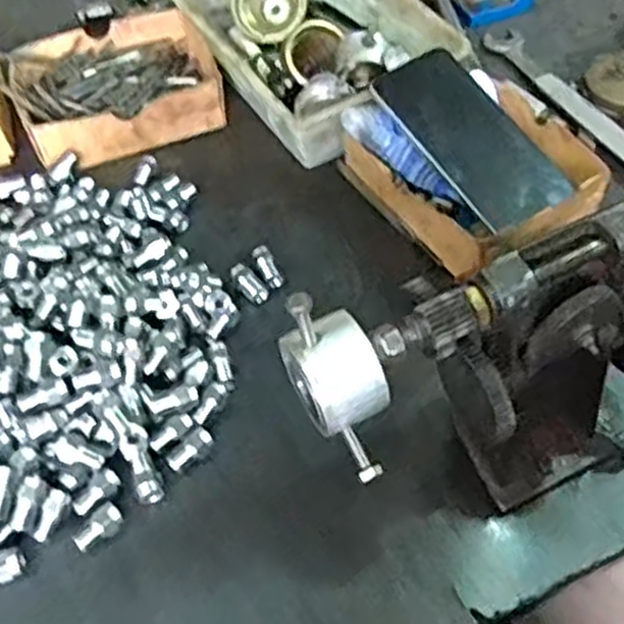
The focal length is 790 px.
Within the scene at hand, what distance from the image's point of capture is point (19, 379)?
0.480 metres

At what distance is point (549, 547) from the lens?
46.3 cm

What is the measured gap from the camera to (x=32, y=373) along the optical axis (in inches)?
19.01

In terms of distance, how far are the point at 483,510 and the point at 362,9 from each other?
0.480 m

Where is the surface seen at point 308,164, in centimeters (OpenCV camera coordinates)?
(-0.3, -12.2, 65.1)

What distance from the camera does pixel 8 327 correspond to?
482 mm

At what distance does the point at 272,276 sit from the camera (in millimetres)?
576

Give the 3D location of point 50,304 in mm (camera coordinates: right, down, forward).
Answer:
(-170, -5, 513)

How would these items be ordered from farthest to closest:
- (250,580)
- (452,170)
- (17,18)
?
(17,18) → (452,170) → (250,580)

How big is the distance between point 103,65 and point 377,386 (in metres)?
0.486

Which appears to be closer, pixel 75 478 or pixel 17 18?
pixel 75 478

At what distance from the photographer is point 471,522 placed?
47.0 centimetres

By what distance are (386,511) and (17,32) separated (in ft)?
2.096

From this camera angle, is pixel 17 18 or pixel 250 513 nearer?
pixel 250 513

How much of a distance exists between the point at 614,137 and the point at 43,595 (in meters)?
0.531

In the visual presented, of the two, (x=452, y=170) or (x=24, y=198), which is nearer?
(x=452, y=170)

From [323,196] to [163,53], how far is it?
0.225 m

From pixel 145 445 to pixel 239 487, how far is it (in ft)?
0.208

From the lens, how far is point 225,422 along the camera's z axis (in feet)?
1.663

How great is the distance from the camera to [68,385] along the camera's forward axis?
487 millimetres

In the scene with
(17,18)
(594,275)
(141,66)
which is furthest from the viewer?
(17,18)

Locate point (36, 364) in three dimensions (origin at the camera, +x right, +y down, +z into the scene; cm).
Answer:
(-16.9, 3.2, 48.5)

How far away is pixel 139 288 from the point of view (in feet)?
1.823
